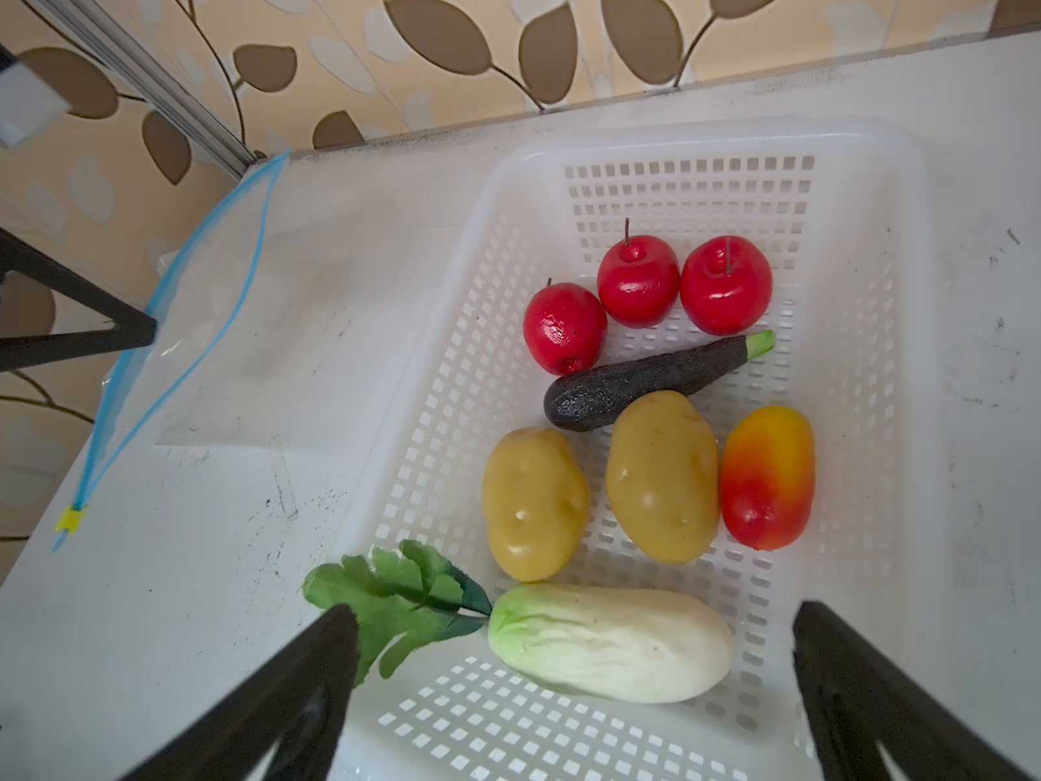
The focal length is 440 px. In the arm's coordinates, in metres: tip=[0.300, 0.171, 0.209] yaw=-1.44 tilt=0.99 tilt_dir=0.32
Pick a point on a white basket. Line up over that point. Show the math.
White basket: at (819, 188)
Spot straight below the gripper: (654, 630)
Gap right in the image: about 0.122 m
Gap up in the image: about 0.222 m
Image right, in the arm's axes = (cos(yaw), sin(yaw)) = (cos(-1.44), sin(-1.44)) = (0.130, -0.991)
Image up, in the arm's axes = (-sin(yaw), cos(yaw)) = (0.991, 0.130)
Move = gap right * image right + gap up * image up = 0.122 * (0.130, -0.991) + 0.222 * (0.991, 0.130) = (0.236, -0.092) m
Goal = tip + move = (0.300, 0.171) + (0.236, -0.092) = (0.536, 0.079) m
Length of the move = sqrt(0.236^2 + (-0.092)^2) = 0.253 m
Lined up before the move (within 0.02 m)? 0.253 >= 0.02, so no
